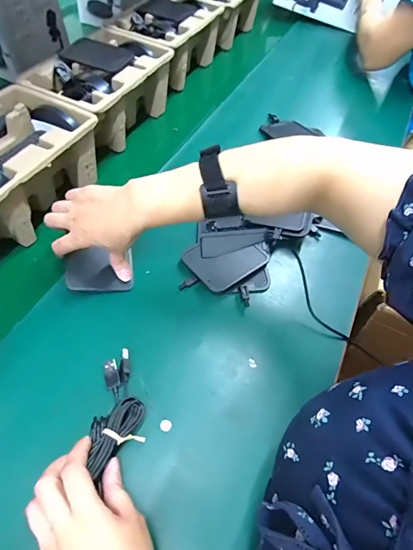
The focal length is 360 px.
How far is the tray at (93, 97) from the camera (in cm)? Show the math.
Opposite edges: (25, 72), (123, 151)
Actual size ≈ 21.2 cm
Size in the image = √((123 − 25)² + (151 − 72)²) = 126 px
Depth = focal length × actual size ÷ size in the image = 360 × 21.2 ÷ 126 = 60.6 cm
